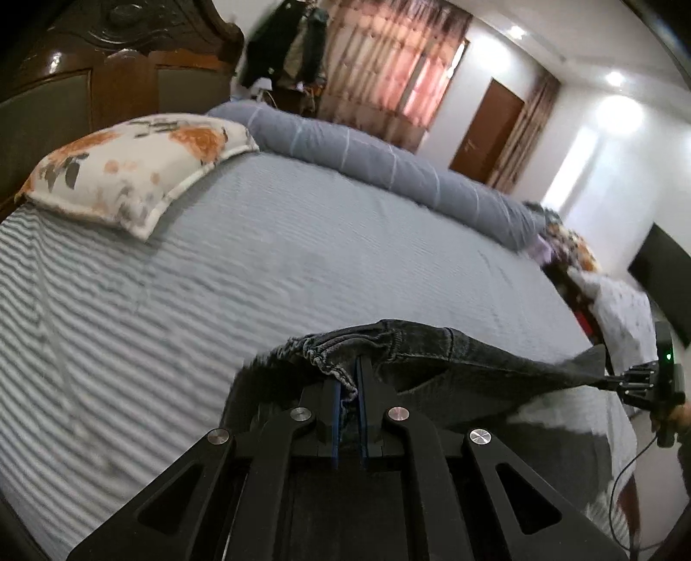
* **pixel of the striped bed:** <216, 276>
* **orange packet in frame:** no
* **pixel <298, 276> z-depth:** 38.5 cm
